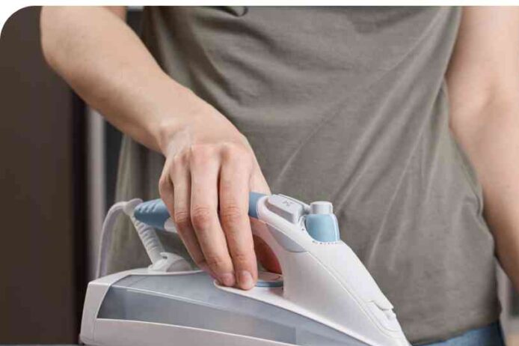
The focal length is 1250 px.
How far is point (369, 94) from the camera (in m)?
1.289
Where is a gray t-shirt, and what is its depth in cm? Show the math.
Location: (342, 142)
Opposite edges: (149, 7), (498, 305)
Apparent size = √((498 − 149)² + (305 − 7)²) = 459 px
Real size ≈ 47.3 cm
Depth = focal length × real size ÷ apparent size = 1250 × 47.3 ÷ 459 = 128.8 cm
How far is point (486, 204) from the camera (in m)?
1.365
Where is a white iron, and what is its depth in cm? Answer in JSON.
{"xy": [260, 321], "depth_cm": 103.1}
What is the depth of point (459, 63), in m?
1.417
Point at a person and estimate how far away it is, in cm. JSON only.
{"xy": [357, 152], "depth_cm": 127.0}
